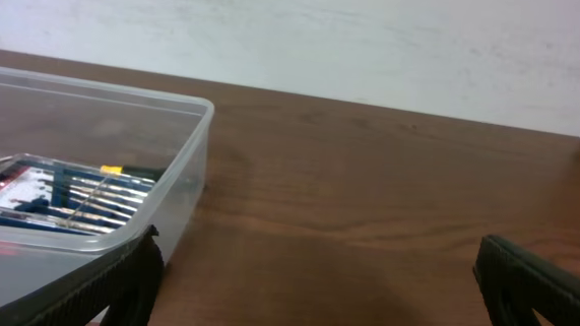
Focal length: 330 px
The TCP must translate sideways to align with the container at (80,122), by 23.6 cm to the left.
In camera coordinates, the container has a depth of 32.5 cm.
